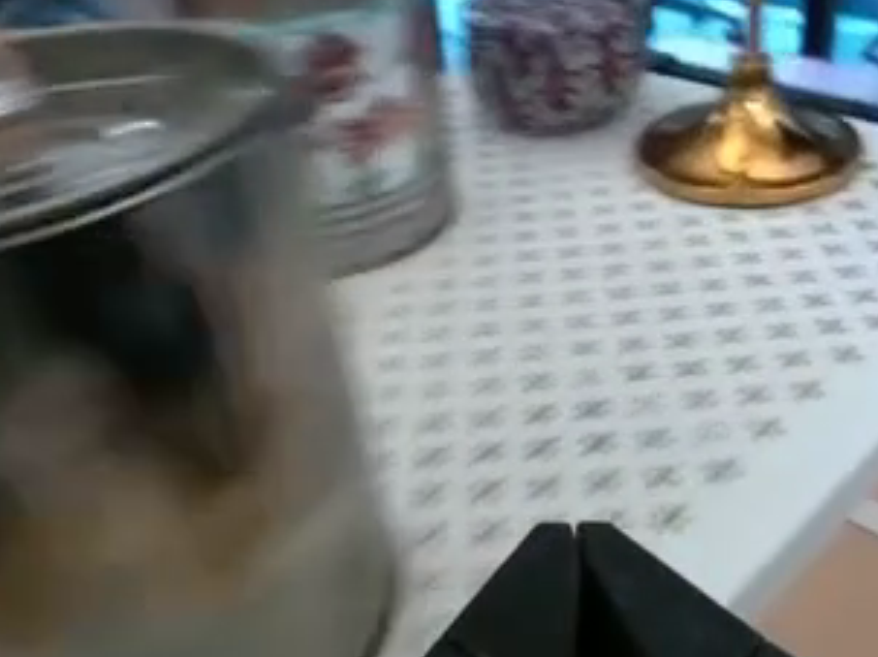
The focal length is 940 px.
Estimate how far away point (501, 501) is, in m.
0.183
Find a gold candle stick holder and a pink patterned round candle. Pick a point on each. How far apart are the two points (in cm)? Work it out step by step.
Gold candle stick holder: pixel (745, 152), depth ≈ 26.9 cm
Pink patterned round candle: pixel (559, 24), depth ≈ 28.7 cm
Difference across the image ≈ 6.8 cm
Depth difference = 28.7 - 26.9 = 1.8 cm
Straight-line distance = √(difference across the image² + depth difference²) = √(6.8² + 1.8²) = 7.0 cm
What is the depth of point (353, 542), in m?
0.152
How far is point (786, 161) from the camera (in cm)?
26.6
